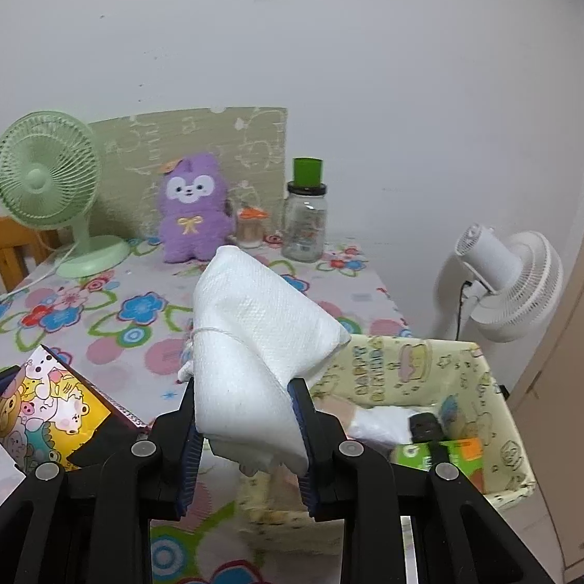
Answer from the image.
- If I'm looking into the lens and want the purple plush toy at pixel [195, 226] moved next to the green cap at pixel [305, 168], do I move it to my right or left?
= left
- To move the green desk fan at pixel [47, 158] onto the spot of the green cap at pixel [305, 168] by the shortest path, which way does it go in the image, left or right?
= right
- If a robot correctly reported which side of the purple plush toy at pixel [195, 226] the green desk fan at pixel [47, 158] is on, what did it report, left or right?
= left
